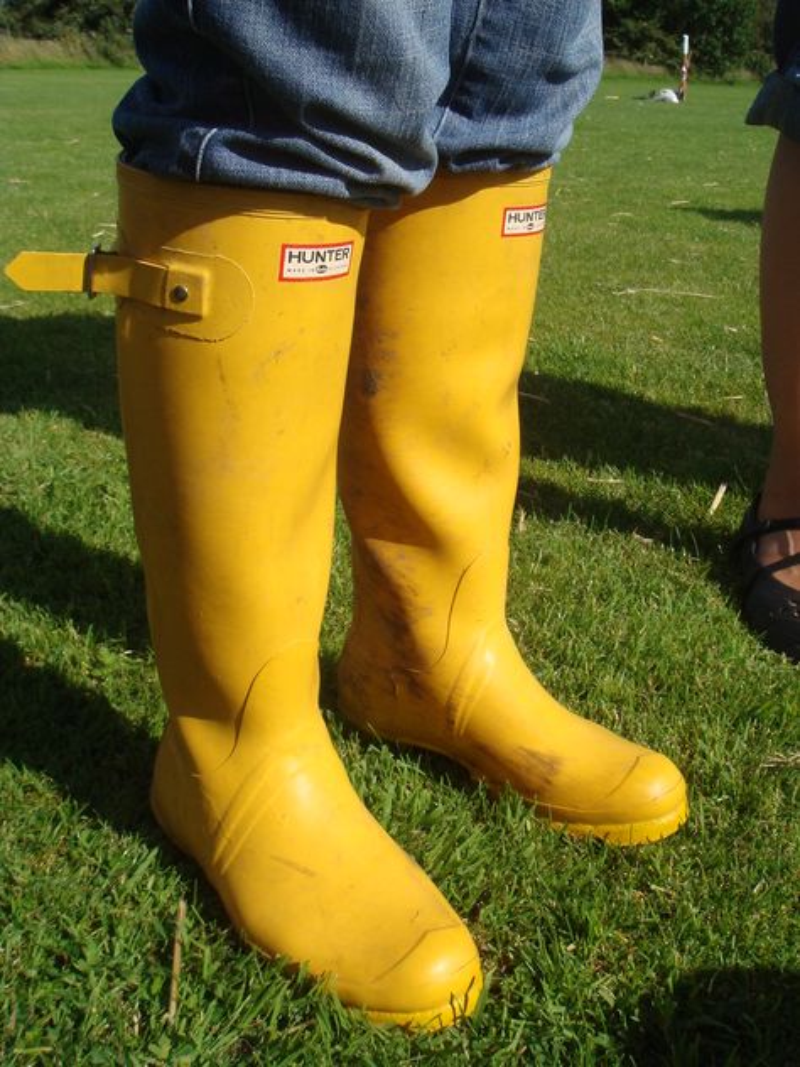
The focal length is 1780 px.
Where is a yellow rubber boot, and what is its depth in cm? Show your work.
Location: (461, 514)
Endpoints: (410, 205), (542, 812)
Apparent size = sqrt((542 - 410)**2 + (812 - 205)**2) = 621 px
Physical size ~ 40.4 cm
Distance = focal length * physical size / apparent size = 1780 * 40.4 / 621 = 115.8 cm
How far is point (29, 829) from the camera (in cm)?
116.5
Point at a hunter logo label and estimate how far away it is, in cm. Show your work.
Location: (314, 262)
Endpoints: (281, 265), (351, 257)
Apparent size = sqrt((351 - 281)**2 + (265 - 257)**2) = 70 px
Physical size ~ 3.9 cm
Distance = focal length * physical size / apparent size = 1780 * 3.9 / 70 = 99.2 cm
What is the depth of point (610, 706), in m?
1.352
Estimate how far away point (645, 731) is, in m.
1.321
